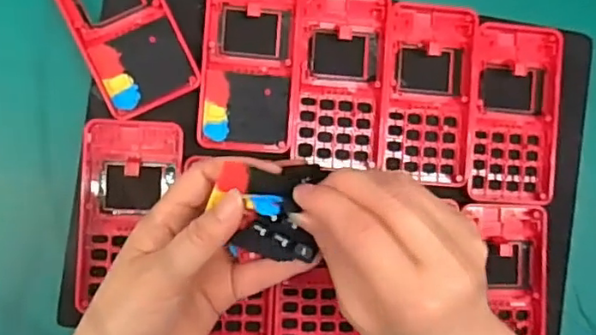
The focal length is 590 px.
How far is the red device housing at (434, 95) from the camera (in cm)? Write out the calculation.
Edge pixels: (440, 6), (425, 185)
Real span ≈ 12.3 cm
Apparent span = √((440 − 425)² + (185 − 6)²) = 180 px
Distance = focal length × real span ÷ apparent span = 590 × 12.3 ÷ 180 = 40.3 cm
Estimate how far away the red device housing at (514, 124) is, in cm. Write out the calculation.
Edge pixels: (519, 24), (508, 204)
Real span ≈ 12.7 cm
Apparent span = √((519 − 508)² + (204 − 24)²) = 180 px
Distance = focal length × real span ÷ apparent span = 590 × 12.7 ÷ 180 = 41.6 cm
